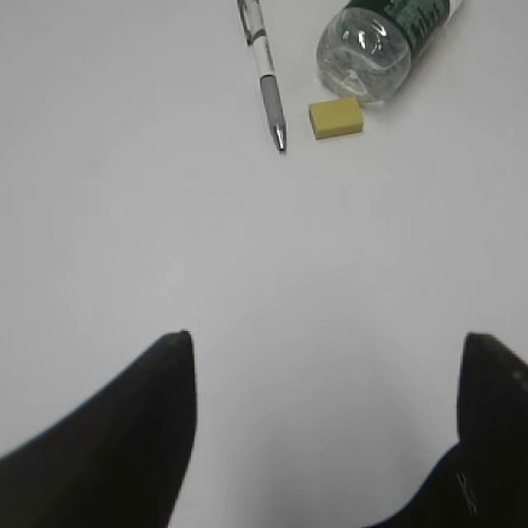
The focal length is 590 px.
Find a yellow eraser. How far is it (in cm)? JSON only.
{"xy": [332, 117], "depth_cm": 37.7}
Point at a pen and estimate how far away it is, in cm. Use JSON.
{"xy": [249, 9], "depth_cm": 41.5}
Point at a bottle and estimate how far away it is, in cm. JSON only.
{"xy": [370, 45], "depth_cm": 35.8}
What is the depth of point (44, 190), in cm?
35.4
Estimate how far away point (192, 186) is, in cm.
36.2
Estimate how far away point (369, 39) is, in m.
0.358
